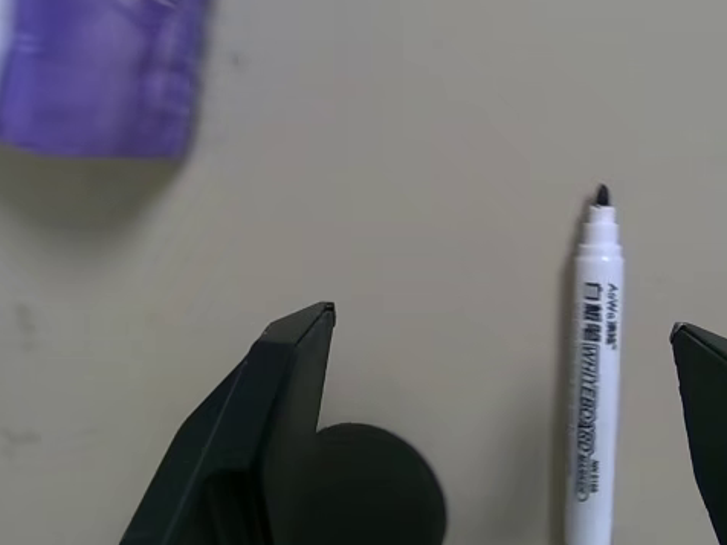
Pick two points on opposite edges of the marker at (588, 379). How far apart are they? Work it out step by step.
Physical span ≈ 1.5 cm
Edge pixels: (567, 379), (619, 381)
Span in the image = sqrt((619 - 567)^2 + (381 - 379)^2) = 52 px
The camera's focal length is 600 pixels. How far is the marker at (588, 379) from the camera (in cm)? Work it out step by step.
Distance = focal length * physical span / span in the image = 600 * 1.5 / 52 = 17.3 cm
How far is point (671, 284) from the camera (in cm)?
18.1
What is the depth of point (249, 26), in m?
0.195
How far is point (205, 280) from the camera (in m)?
0.215
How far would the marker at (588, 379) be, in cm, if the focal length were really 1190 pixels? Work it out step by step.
Distance = focal length * physical span / span in the image = 1190 * 1.5 / 52 = 34.3 cm
